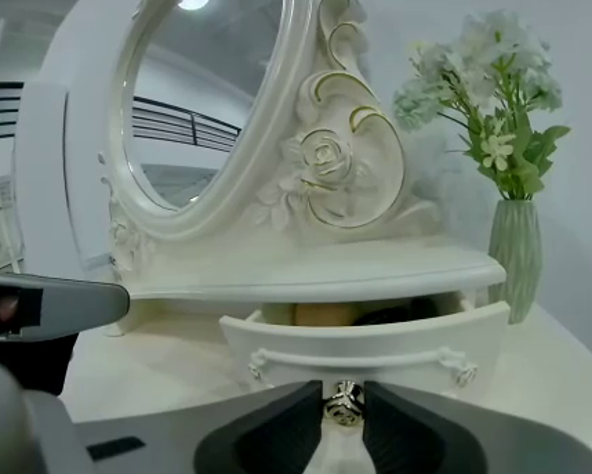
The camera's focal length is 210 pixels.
Q1. What is the distance between the camera and the small curved-front white drawer at (366, 339)?
A1. 0.086 m

Q2. From the camera, how far is the small silver-coloured metal knob?
A2. 0.080 m

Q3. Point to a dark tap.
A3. I don't see the dark tap anywhere in the frame.

